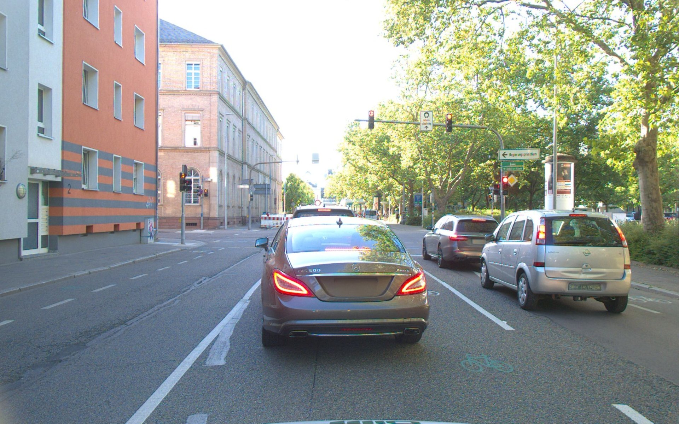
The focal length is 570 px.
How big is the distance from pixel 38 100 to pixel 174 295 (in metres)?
9.14

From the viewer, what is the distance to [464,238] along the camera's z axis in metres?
15.4

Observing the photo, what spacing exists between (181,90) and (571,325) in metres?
40.7

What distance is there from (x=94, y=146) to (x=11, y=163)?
5.38m

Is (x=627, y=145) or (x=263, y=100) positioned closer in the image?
(x=627, y=145)

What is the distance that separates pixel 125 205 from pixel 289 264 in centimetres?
1927

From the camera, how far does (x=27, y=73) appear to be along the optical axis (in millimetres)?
15626

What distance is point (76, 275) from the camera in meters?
13.7

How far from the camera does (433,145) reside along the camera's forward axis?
5433cm

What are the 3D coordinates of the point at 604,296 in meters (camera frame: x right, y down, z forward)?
(4.27, 1.39, 9.40)

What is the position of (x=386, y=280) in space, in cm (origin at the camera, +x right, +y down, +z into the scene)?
(41, 68, 567)

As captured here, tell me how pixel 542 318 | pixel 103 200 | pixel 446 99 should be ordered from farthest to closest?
1. pixel 446 99
2. pixel 103 200
3. pixel 542 318

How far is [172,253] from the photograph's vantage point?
70.9 ft

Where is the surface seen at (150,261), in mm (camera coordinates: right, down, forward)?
(-6284, 1627, 18469)

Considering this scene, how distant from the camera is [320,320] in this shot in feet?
18.0

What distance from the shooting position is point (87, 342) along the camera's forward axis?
22.8ft

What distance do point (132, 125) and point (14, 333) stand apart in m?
17.8

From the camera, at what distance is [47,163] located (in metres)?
16.9

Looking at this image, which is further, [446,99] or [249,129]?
[249,129]

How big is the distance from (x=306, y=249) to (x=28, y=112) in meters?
13.0

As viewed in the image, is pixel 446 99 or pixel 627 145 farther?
pixel 446 99

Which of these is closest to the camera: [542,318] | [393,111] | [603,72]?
[542,318]

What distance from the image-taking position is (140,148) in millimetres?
24843
